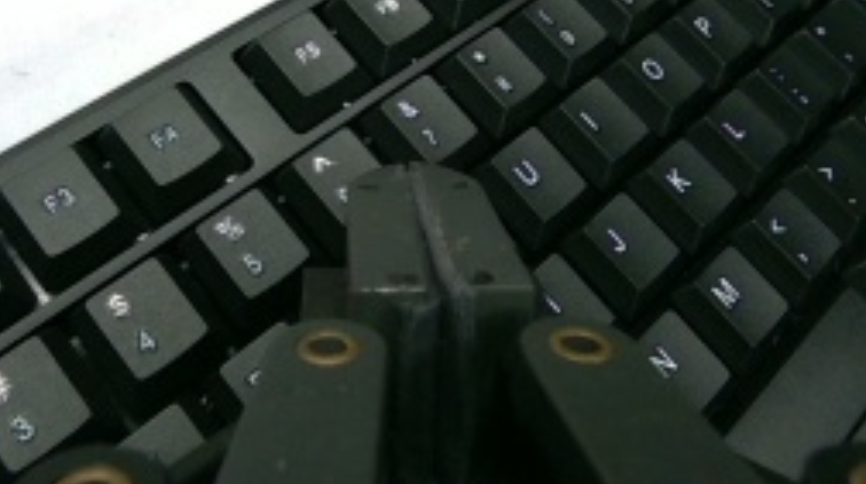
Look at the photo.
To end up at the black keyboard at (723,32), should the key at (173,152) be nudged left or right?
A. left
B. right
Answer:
B
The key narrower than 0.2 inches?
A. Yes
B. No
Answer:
B
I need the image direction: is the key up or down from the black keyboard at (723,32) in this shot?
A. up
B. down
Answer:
B
